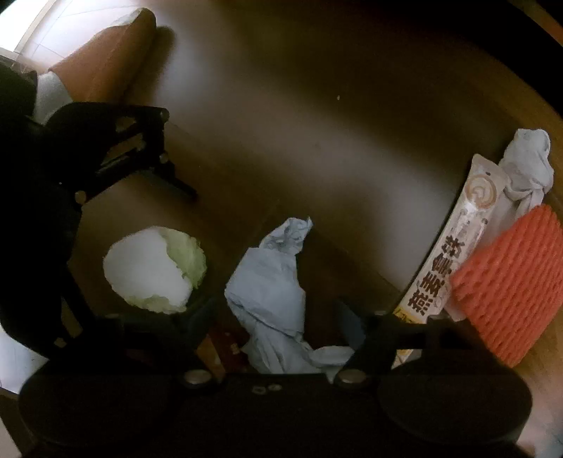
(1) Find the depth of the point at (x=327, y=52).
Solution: approx. 167 millimetres
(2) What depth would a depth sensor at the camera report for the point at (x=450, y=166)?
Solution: approx. 142 millimetres
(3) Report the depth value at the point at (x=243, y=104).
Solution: approx. 185 millimetres
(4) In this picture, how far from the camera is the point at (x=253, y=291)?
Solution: approx. 141 millimetres
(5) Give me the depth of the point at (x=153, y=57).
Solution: approx. 222 millimetres
